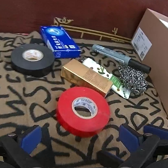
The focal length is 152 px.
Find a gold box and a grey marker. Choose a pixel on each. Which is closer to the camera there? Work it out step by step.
Gold box: pixel (87, 76), depth ≈ 23.8 cm
Grey marker: pixel (119, 57), depth ≈ 28.3 cm
Compare the depths: 23.8 < 28.3
Closer to the camera: gold box
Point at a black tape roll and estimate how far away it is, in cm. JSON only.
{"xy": [32, 60], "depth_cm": 24.1}
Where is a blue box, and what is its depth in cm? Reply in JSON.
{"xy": [60, 42], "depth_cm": 29.3}
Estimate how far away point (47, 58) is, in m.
0.254
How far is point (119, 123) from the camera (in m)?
0.223
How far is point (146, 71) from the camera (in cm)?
25.0
